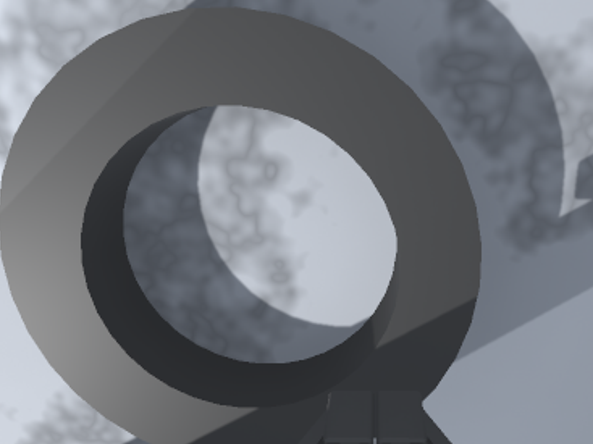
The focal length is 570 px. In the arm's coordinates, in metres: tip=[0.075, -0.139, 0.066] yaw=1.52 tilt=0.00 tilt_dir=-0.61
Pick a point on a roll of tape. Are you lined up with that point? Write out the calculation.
Roll of tape: pixel (97, 281)
Where the gripper would land: (375, 296)
Gap right in the picture ≈ -0.070 m
Gap up in the picture ≈ 0.011 m
Picture right, in the arm's axes = (cos(yaw), sin(yaw)) = (cos(1.52), sin(1.52)) = (0.051, 0.999)
Picture up, in the arm's axes = (-sin(yaw), cos(yaw)) = (-0.999, 0.051)
Move = gap right * picture right + gap up * picture up = -0.070 * (0.051, 0.999) + 0.011 * (-0.999, 0.051) = (-0.015, -0.069) m
Goal = tip + move = (0.075, -0.139) + (-0.015, -0.069) = (0.060, -0.208) m
Length of the move = sqrt((-0.015)^2 + (-0.069)^2) = 0.071 m
Lined up (within 0.02 m)? 0.071 >= 0.02, so no
